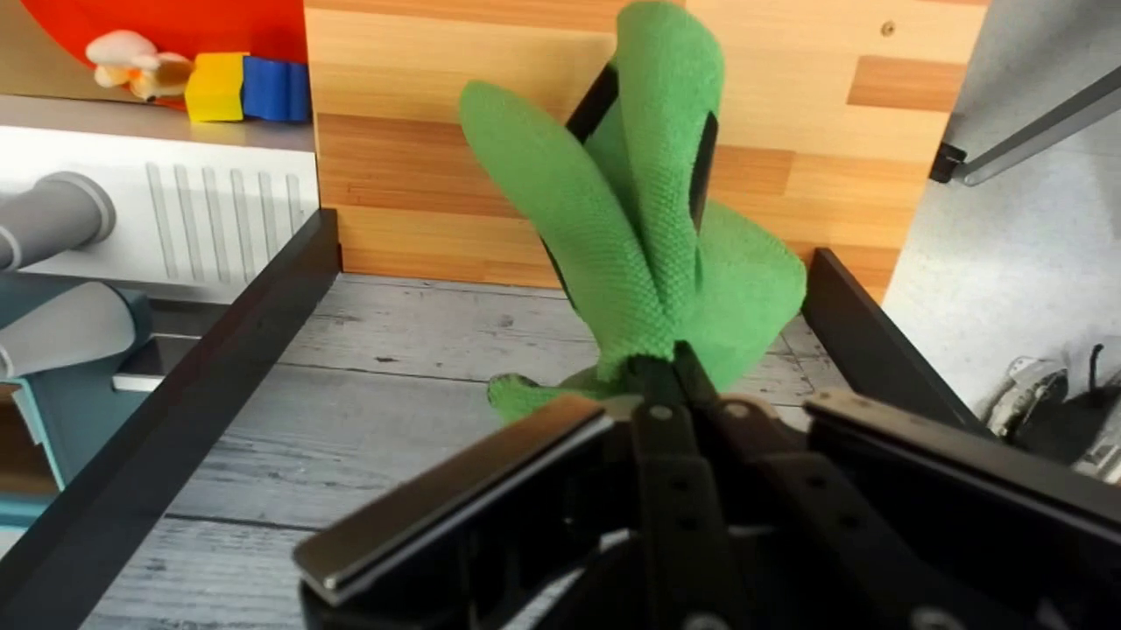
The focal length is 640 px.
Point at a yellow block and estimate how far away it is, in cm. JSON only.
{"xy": [212, 94], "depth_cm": 45.0}
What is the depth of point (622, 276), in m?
0.17
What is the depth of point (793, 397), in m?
0.37
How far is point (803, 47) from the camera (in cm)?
38.4
